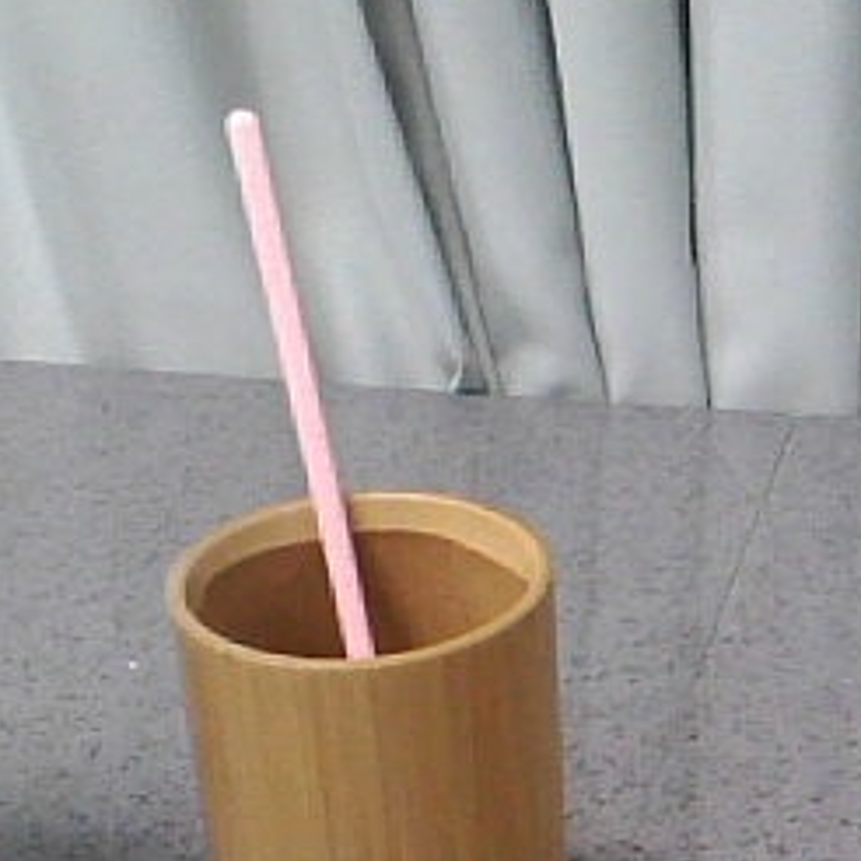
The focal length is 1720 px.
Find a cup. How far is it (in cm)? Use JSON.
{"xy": [383, 792], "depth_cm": 34.9}
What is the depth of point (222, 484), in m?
0.725
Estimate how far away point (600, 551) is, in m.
0.666
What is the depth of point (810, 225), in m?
0.739
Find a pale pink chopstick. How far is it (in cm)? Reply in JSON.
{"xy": [243, 127], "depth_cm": 38.9}
